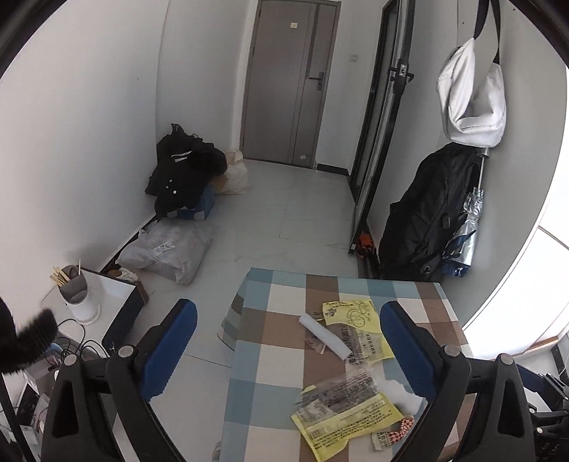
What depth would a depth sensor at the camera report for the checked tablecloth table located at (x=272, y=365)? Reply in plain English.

27.9 centimeters.

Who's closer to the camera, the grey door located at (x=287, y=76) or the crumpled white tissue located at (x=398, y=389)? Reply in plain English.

The crumpled white tissue is closer to the camera.

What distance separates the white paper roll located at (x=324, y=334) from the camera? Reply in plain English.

That's 31.9 centimeters.

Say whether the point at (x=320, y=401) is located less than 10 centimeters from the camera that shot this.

nope

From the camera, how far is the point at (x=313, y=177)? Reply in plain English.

Roughly 226.8 centimeters.

